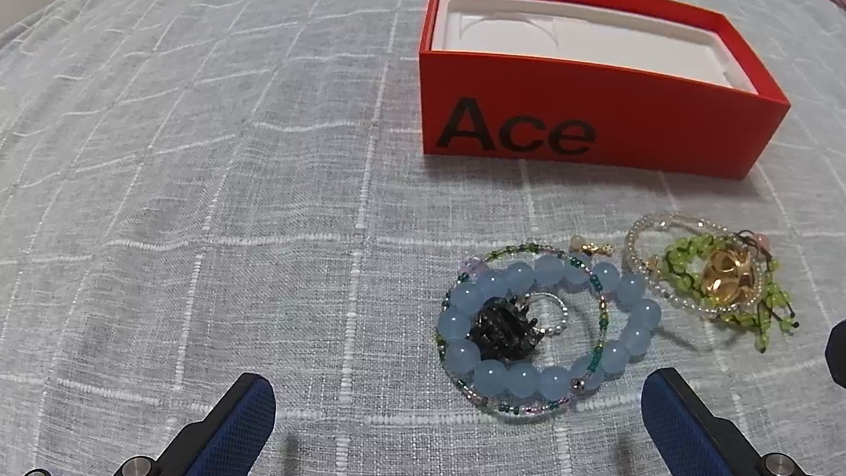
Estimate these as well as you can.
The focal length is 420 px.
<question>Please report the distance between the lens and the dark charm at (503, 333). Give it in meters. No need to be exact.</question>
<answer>0.14 m.</answer>
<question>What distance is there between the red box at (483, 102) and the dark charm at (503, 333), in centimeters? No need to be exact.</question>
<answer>10 cm.</answer>
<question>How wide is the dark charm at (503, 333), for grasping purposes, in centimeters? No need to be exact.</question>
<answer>2 cm.</answer>
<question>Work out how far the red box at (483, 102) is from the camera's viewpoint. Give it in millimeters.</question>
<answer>186 mm.</answer>
